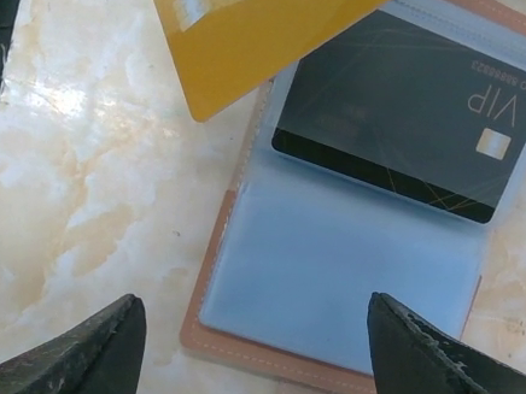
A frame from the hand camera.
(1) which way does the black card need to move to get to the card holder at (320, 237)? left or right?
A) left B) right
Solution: A
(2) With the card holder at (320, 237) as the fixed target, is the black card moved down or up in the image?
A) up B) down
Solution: B
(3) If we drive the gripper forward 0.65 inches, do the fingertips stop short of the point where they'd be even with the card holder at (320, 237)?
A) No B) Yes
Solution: B
